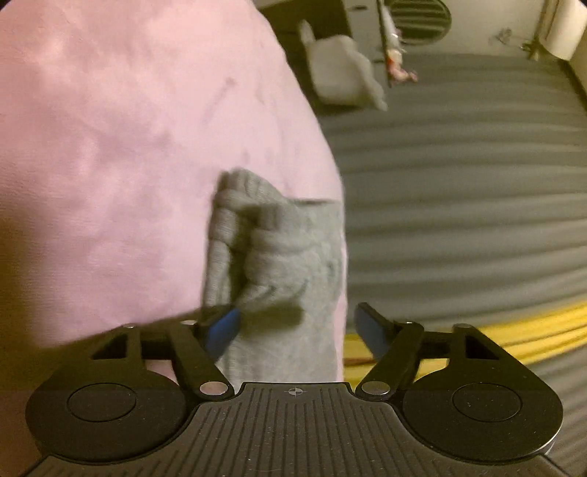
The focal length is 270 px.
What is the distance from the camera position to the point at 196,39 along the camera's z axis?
0.537ft

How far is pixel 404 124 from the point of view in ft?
5.028

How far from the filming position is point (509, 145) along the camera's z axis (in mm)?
1268

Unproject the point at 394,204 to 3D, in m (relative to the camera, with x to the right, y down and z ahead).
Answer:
(0.541, -0.234, 1.457)

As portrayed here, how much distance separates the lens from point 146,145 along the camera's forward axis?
12.9 centimetres

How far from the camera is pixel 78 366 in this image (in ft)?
0.182

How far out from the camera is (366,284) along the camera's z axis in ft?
4.689

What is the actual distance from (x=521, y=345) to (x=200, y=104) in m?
1.730

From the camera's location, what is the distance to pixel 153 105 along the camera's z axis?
0.131 meters

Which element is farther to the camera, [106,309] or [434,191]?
[434,191]

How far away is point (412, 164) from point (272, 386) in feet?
5.387

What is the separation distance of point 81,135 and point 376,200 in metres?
1.524

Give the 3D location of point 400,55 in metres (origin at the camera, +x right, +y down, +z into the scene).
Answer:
(0.772, -1.450, 1.592)

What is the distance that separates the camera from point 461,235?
1296mm

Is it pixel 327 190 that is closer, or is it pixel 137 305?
pixel 137 305

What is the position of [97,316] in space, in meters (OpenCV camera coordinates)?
(-0.088, 0.031, 0.094)

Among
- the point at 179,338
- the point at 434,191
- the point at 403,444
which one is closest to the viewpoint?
the point at 403,444

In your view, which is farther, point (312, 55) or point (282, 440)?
point (312, 55)

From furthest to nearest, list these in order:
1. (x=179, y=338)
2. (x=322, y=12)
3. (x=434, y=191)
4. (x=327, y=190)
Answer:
(x=434, y=191)
(x=322, y=12)
(x=327, y=190)
(x=179, y=338)

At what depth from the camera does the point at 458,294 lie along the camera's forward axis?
1.248m

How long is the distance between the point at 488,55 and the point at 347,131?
1557 millimetres

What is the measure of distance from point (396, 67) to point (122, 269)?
218.6 centimetres
